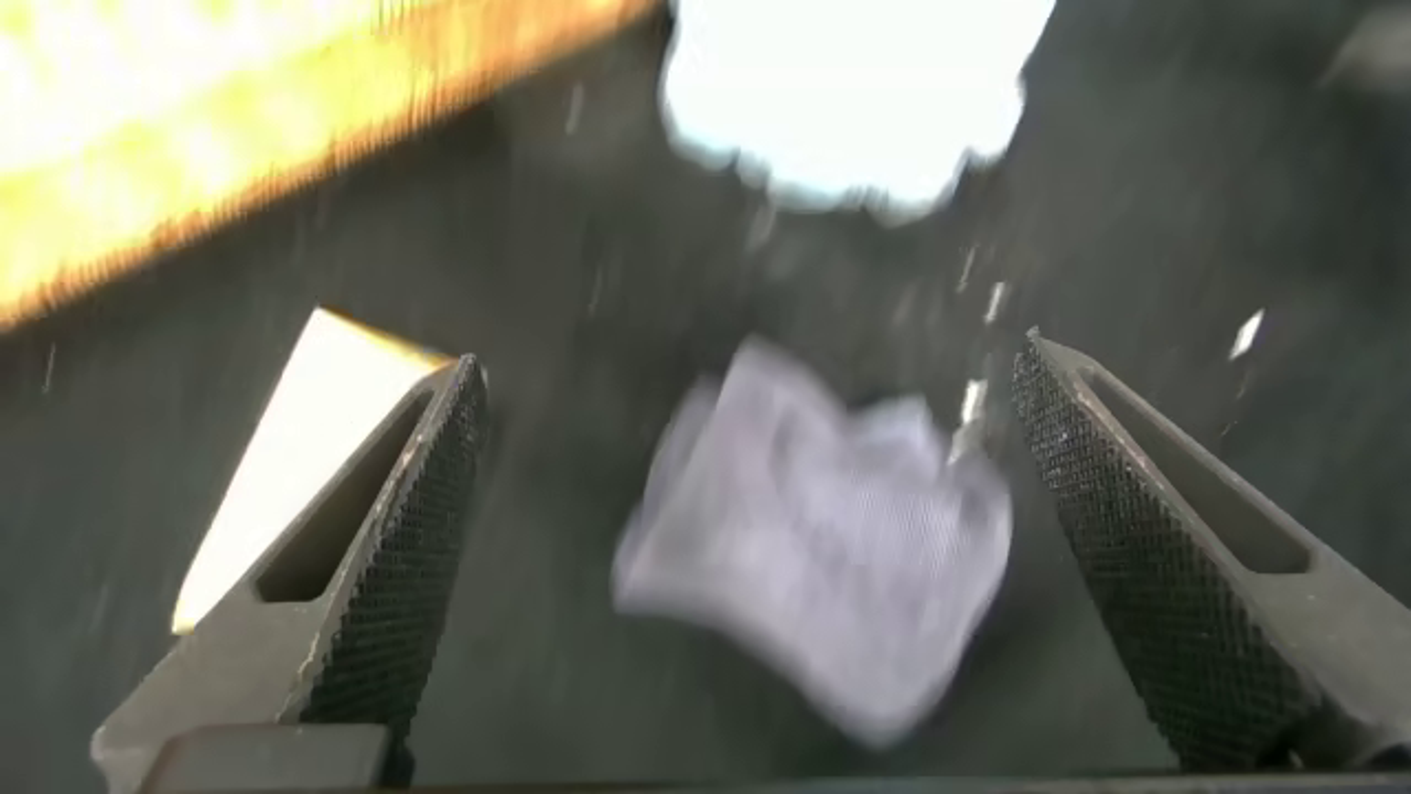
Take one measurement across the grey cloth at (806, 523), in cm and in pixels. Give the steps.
Real size: about 12.3 cm
Edges: (659, 444), (979, 617)
Apparent size = sqrt((979 - 659)^2 + (617 - 444)^2) = 364 px
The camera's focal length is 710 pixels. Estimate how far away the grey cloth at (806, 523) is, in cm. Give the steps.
Depth = focal length * real size / apparent size = 710 * 12.3 / 364 = 24.0 cm
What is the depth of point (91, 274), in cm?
24.1
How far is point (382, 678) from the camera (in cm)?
8.0
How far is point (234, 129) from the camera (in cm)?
22.3
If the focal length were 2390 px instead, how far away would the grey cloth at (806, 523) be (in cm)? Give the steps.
Depth = focal length * real size / apparent size = 2390 * 12.3 / 364 = 80.8 cm
